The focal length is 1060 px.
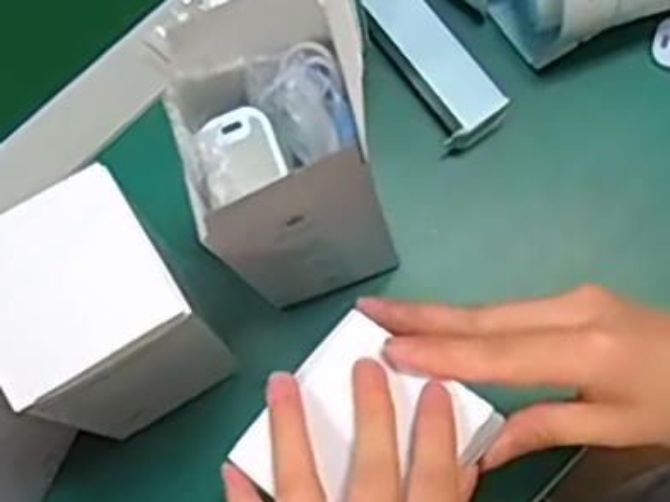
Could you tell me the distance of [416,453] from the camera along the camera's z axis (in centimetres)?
35.9

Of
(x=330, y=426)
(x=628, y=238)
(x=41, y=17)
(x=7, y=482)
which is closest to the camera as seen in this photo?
(x=330, y=426)

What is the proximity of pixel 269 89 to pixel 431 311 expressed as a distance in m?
0.120

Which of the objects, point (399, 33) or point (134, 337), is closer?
point (134, 337)

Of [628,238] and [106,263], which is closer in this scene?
[106,263]

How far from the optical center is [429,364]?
1.236 feet

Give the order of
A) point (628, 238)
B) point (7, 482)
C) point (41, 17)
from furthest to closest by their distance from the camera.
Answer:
1. point (41, 17)
2. point (628, 238)
3. point (7, 482)

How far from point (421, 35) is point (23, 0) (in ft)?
2.732

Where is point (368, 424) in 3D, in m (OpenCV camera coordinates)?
(0.012, 0.060, 0.369)

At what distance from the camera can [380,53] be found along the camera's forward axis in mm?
584

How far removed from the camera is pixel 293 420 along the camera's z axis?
376mm

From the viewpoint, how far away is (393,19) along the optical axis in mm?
572

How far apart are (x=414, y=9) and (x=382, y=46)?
2.7cm

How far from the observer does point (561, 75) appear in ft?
1.921

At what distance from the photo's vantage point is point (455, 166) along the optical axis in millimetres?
583

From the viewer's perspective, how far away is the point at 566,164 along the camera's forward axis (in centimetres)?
57.4

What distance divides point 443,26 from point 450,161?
7.4cm

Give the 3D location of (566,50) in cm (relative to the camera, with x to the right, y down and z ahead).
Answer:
(13.1, -11.4, 58.7)

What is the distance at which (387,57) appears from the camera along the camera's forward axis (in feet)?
1.912

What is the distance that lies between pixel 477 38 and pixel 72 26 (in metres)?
0.809

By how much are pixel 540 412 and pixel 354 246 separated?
15.0cm

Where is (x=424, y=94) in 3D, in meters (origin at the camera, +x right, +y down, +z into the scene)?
(0.050, -0.086, 0.580)

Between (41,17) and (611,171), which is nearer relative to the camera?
(611,171)
